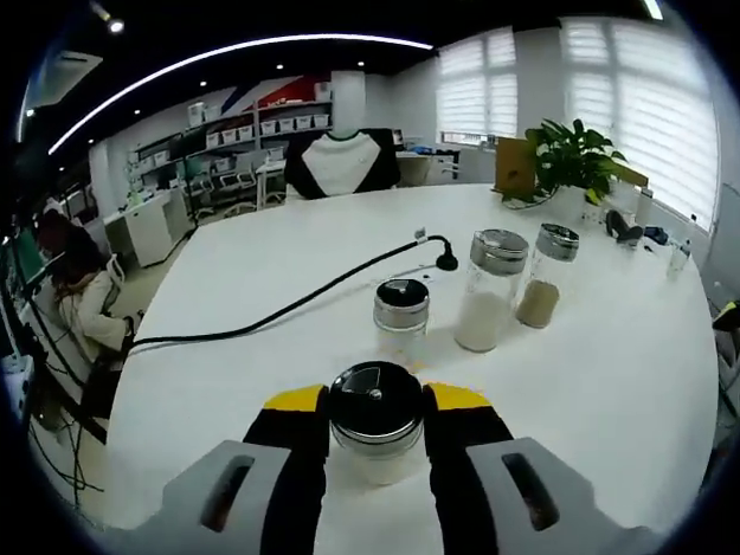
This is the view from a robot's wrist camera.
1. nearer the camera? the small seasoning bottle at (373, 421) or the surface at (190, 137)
That would be the small seasoning bottle at (373, 421).
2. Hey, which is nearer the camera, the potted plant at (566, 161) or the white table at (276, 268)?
I'd say the white table.
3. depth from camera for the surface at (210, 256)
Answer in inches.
The depth is 19.3 inches.
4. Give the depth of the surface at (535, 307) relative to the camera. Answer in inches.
That's 10.0 inches.
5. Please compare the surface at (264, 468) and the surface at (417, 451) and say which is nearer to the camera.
The surface at (264, 468) is in front.
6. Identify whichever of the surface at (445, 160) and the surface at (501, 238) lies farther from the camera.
The surface at (445, 160), I'd say.
